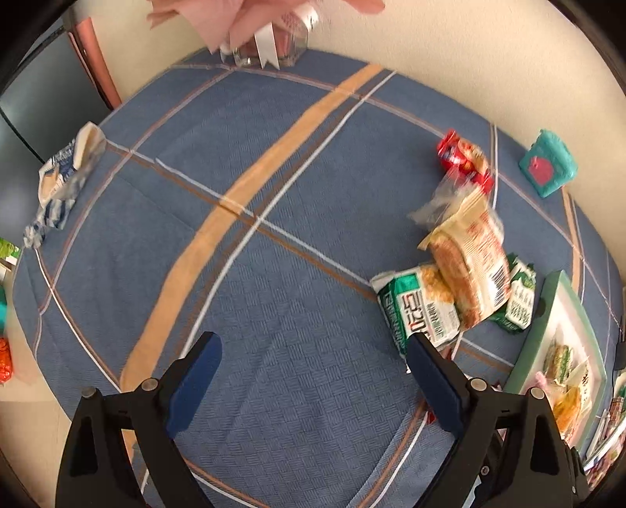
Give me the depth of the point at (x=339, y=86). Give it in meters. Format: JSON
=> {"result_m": 0.267}
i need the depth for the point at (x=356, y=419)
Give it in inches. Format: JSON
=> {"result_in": 6.1}
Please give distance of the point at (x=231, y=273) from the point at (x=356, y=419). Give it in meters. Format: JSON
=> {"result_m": 0.150}
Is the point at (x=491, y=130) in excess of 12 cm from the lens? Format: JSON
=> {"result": true}
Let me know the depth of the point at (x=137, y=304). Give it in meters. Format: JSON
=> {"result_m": 0.171}
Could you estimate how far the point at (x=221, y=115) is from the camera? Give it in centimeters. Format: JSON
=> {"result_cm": 24.3}
